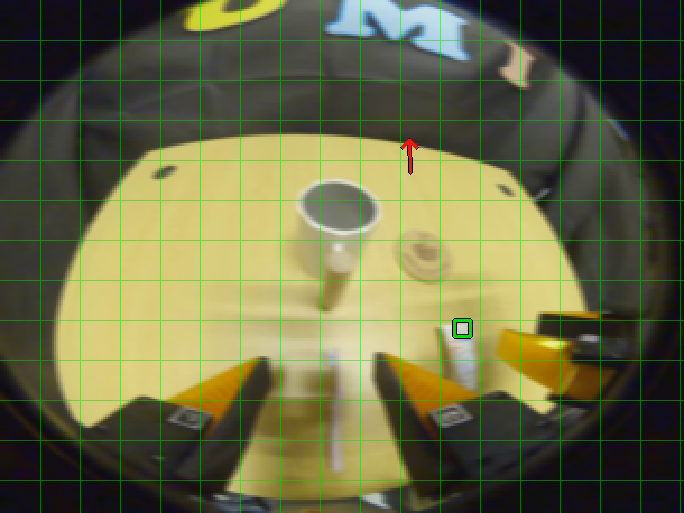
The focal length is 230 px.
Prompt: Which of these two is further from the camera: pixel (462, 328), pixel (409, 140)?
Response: pixel (409, 140)

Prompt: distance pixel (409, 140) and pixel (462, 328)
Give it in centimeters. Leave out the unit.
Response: 60.2

